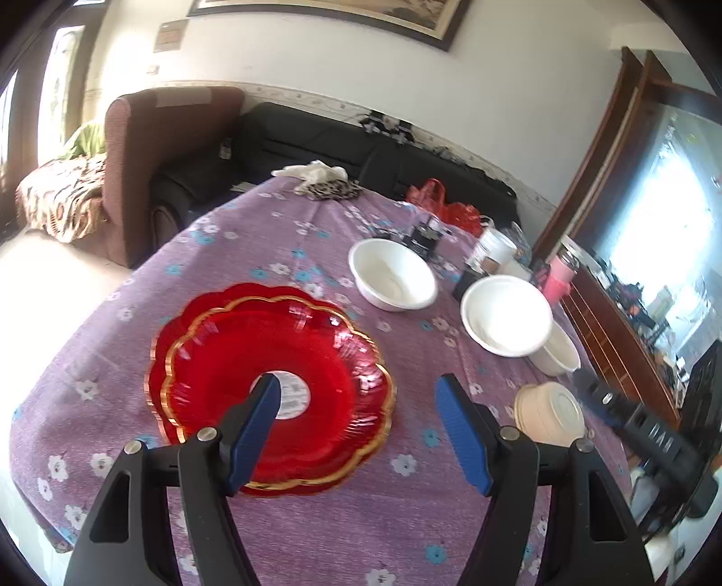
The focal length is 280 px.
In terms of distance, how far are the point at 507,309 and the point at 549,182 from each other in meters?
1.787

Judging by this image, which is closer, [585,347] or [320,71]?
[585,347]

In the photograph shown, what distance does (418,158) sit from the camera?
4.607 feet

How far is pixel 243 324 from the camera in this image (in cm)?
21.9

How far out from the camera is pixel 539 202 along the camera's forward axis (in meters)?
1.598

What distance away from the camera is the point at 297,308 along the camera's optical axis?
24.1 centimetres

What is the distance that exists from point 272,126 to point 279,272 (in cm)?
141.9

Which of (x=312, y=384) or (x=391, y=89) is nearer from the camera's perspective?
(x=312, y=384)

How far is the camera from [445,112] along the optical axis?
135.8cm

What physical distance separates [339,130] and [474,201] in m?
0.881

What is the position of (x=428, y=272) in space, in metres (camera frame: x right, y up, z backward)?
(0.105, 0.049, -0.411)

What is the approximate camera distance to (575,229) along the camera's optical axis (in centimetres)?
123.2

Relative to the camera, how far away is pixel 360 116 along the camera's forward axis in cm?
142.1

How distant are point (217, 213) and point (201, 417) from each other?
36.5 cm

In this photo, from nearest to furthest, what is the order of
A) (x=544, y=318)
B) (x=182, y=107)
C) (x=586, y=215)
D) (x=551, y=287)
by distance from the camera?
(x=544, y=318)
(x=551, y=287)
(x=182, y=107)
(x=586, y=215)

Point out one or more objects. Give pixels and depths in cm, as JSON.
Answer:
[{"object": "purple flowered tablecloth", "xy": [235, 252], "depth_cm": 35.8}]

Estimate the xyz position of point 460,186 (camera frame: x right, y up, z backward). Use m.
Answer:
(0.593, 0.685, -1.431)

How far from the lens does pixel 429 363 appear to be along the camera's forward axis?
1.128 ft
